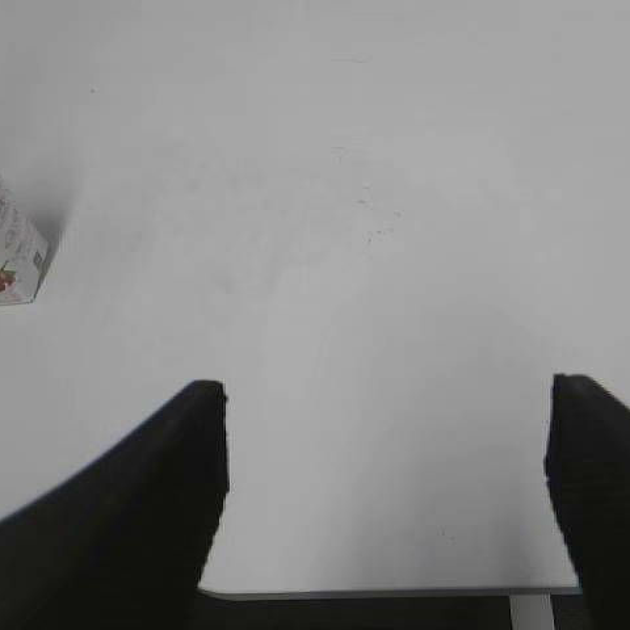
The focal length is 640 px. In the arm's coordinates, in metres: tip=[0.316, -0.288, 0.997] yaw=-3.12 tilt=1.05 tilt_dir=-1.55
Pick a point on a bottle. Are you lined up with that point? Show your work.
Bottle: at (1, 257)
Spot straight below the gripper: (390, 623)
Gap right in the image ≈ -0.226 m
Gap up in the image ≈ 0.195 m
Image right, in the arm's axes = (cos(yaw), sin(yaw)) = (cos(-3.12), sin(-3.12)) = (-1.000, -0.022)
Image up, in the arm's axes = (-sin(yaw), cos(yaw)) = (0.022, -1.000)
Move = gap right × image right + gap up × image up = -0.226 × (-1.000, -0.022) + 0.195 × (0.022, -1.000) = (0.230, -0.190) m
Target = tip + move = (0.316, -0.288) + (0.230, -0.190) = (0.546, -0.478) m
Length of the move = √(0.230² + (-0.190)²) = 0.298 m
Lined up (within 0.02 m)? 0.298 ≥ 0.02, so no
